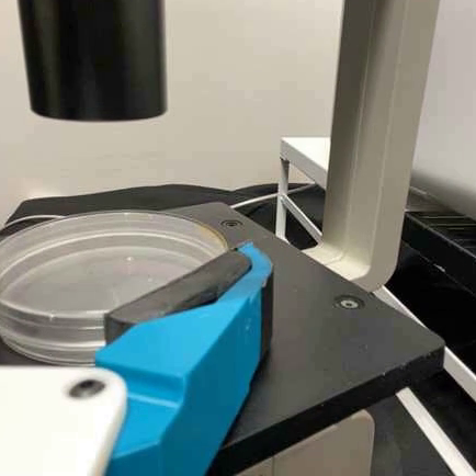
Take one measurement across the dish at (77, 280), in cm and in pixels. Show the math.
True span ≈ 8.2 cm
Edges: (1, 339), (151, 212)
Span in pixels = sqrt((151 - 1)^2 + (339 - 212)^2) = 197 px
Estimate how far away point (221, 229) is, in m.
0.27
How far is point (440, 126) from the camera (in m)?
0.36
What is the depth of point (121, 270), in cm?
19.3
